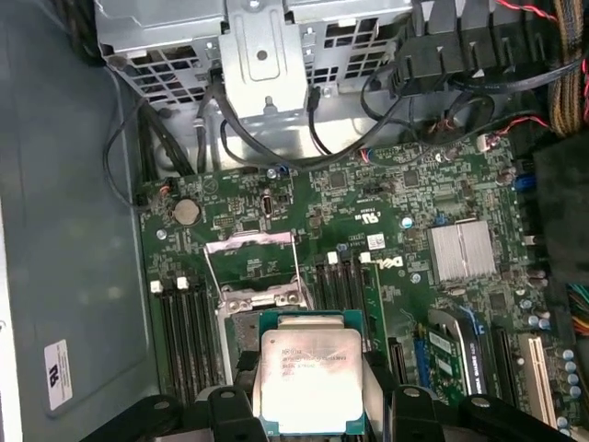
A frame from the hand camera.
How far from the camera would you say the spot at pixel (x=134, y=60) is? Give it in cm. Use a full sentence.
The distance from the camera to the spot at pixel (x=134, y=60) comes out to 23.2 centimeters.
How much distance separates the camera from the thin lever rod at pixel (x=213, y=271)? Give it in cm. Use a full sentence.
The distance between the lens and the thin lever rod at pixel (x=213, y=271) is 28.9 centimeters.
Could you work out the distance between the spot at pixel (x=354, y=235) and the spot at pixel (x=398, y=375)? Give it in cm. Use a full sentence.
The distance of the spot at pixel (x=354, y=235) from the spot at pixel (x=398, y=375) is about 11.2 centimeters.
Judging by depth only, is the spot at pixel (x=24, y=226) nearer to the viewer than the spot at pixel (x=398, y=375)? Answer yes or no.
Yes.
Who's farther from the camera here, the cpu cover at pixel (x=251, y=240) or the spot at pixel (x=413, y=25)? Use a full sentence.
Of the two, the cpu cover at pixel (x=251, y=240) and the spot at pixel (x=413, y=25), the farther is the cpu cover at pixel (x=251, y=240).
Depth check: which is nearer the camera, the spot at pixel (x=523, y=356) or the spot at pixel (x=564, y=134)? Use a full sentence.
Between the spot at pixel (x=523, y=356) and the spot at pixel (x=564, y=134), the lens is nearest to the spot at pixel (x=564, y=134).
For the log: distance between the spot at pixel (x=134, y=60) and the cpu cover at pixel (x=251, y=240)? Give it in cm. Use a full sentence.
The 3D distance between the spot at pixel (x=134, y=60) and the cpu cover at pixel (x=251, y=240) comes to 14.9 centimeters.
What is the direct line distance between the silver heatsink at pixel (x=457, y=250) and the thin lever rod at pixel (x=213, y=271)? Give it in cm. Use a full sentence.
The 3D distance between the silver heatsink at pixel (x=457, y=250) and the thin lever rod at pixel (x=213, y=271) comes to 19.0 centimeters.
